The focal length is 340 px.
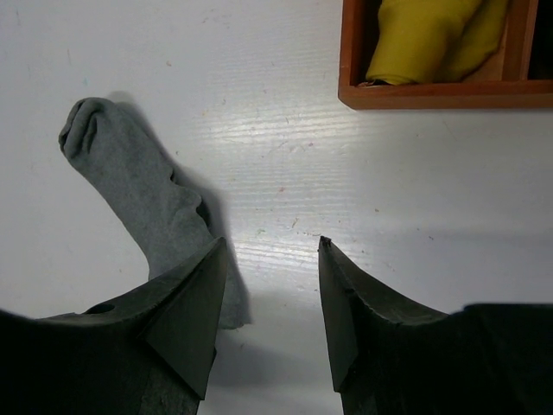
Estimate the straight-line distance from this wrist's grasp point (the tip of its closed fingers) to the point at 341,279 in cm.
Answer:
5.8

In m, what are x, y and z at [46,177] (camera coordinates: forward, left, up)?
(0.373, 0.263, 0.031)

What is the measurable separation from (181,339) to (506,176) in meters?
0.21

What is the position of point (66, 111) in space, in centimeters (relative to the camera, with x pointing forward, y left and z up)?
(34.6, 22.3, 9.6)

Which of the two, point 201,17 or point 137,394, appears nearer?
point 137,394

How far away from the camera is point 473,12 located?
0.17 m

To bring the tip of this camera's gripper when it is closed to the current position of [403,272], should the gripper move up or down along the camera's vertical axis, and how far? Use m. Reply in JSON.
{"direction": "down", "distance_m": 0.028}

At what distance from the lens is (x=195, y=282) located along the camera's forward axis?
3.91 inches

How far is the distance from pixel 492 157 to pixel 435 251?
68 mm

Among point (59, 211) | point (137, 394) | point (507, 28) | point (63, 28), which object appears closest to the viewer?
point (137, 394)

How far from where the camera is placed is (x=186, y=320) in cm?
9.0

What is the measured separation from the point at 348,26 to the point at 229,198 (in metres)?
0.16

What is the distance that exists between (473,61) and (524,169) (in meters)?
0.07

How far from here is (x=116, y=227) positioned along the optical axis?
34.0 cm

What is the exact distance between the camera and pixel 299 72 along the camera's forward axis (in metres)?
0.24

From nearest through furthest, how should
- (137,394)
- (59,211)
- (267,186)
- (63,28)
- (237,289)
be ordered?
(137,394)
(267,186)
(237,289)
(63,28)
(59,211)

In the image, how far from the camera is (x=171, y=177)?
29.4 cm

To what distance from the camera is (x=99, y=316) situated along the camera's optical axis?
0.07 m

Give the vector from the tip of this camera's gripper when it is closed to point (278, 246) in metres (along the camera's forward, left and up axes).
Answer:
(0.121, -0.001, -0.014)

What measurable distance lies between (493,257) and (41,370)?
23.6 centimetres

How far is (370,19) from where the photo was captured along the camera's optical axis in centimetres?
19.9

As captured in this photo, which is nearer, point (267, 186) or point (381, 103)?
point (381, 103)

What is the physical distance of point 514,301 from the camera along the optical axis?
0.694 feet

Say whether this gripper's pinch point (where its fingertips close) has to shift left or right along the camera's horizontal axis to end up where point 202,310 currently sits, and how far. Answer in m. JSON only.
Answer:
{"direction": "left", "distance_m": 0.020}

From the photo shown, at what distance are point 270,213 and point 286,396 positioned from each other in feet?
0.52

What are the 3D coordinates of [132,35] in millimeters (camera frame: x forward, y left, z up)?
(299, 134, 151)

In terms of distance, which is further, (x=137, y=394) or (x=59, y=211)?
(x=59, y=211)
